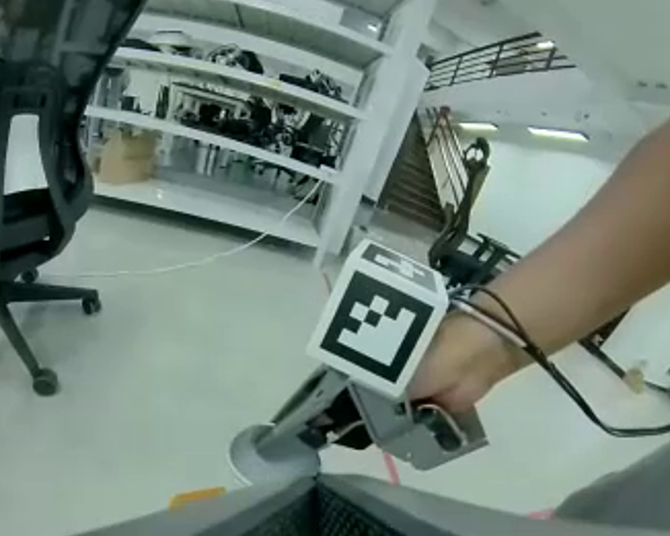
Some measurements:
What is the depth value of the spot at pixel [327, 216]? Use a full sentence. In this image, the depth of the spot at pixel [327, 216] is roughly 2.32 m.
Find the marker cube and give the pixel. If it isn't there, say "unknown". [383, 317]
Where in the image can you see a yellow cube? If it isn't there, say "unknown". unknown
